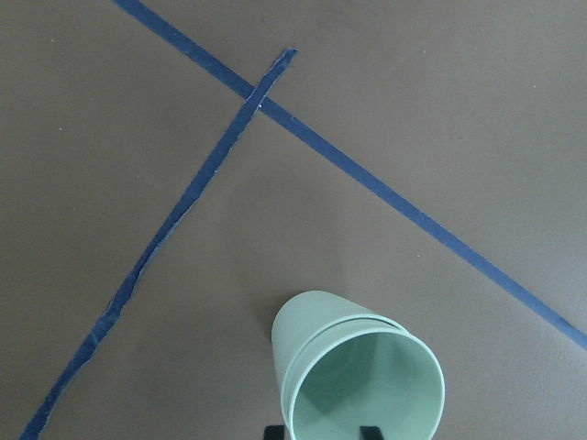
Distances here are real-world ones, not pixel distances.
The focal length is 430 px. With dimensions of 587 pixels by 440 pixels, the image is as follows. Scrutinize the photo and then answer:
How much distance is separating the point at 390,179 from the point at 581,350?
0.713 feet

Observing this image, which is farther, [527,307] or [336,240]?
[527,307]

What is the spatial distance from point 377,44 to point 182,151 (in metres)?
0.145

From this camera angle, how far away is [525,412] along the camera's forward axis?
337 millimetres

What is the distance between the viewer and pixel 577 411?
34.8 cm

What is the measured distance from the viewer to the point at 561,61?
1.018 feet

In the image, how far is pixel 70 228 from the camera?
0.254 meters

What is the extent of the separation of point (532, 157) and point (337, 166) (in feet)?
0.493

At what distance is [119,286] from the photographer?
0.263m

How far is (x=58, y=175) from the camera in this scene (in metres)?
0.249

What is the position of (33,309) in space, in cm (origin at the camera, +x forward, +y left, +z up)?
(25.4, 15.5, -5.2)

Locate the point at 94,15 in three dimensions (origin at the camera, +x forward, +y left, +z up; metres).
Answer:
(0.245, 0.115, 0.119)

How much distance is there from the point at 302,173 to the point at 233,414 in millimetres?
168

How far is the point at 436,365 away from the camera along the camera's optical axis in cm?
21.5

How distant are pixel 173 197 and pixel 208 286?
61 mm

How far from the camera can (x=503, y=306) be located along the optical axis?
1.054 ft

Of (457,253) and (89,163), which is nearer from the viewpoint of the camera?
(89,163)

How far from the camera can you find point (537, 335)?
33.1cm

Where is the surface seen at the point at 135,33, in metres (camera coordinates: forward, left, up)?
(0.250, 0.093, 0.111)

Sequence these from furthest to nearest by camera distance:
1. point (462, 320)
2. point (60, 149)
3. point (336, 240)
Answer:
point (462, 320) > point (336, 240) > point (60, 149)

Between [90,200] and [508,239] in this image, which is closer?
[90,200]

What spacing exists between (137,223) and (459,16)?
0.255 metres

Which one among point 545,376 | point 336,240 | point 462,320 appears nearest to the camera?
point 336,240
